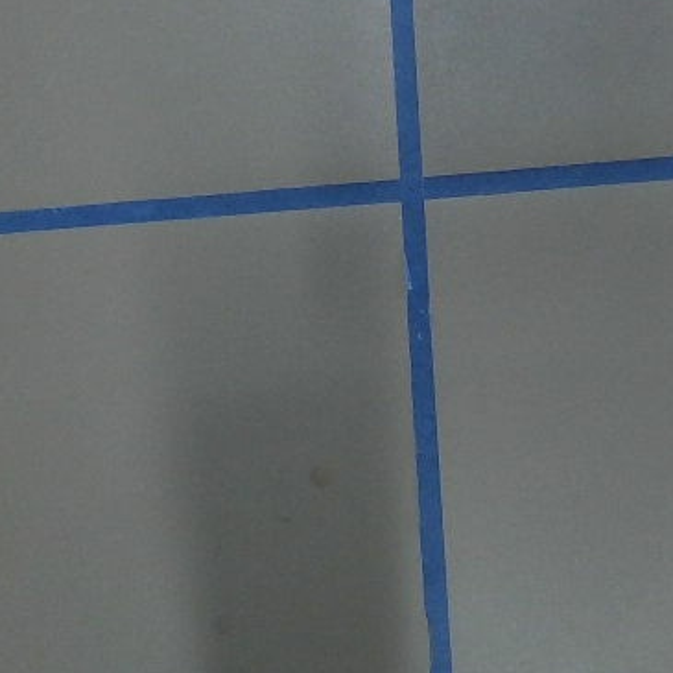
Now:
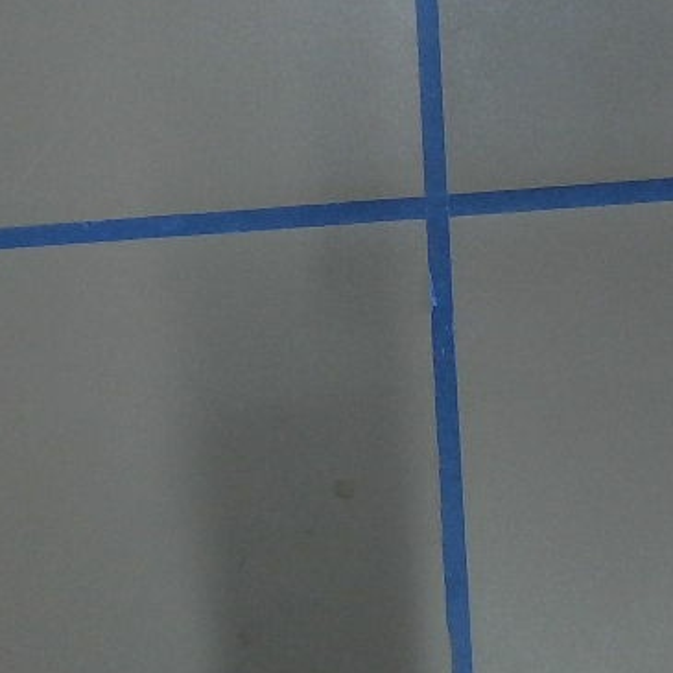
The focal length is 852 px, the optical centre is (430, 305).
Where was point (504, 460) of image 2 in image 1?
[481, 445]
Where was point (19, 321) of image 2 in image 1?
out of view
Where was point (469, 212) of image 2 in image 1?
[444, 195]
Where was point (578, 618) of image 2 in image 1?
[557, 604]
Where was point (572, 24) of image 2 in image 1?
[548, 3]
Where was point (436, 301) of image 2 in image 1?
[412, 285]
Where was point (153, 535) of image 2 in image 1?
[128, 525]
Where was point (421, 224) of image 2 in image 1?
[396, 207]
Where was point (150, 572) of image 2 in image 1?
[125, 562]
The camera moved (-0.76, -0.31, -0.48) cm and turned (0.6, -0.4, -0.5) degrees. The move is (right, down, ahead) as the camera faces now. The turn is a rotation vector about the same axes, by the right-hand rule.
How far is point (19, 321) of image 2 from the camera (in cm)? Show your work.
In image 1: out of view, so can't triangulate
Estimated depth ≈ 39.0 cm
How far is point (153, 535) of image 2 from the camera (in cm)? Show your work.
In image 1: (128, 525)
Lens distortion: small
Without the rotation = (128, 525) rotated by (-0.6, 0.4, 0.5) degrees = (132, 531)
Parallax in x = 132 − 153 = -21 px
Pixels from centre = 132 − 430 = -298 px
Depth = (focal length × move right − pixels from centre × move ahead) / parallax = (852 × (-0.76) − (-298) × (-0.48)) / (-21) = (-647.52 − 143.04) / (-21) = -790.56 / (-21) = 37.6 cm
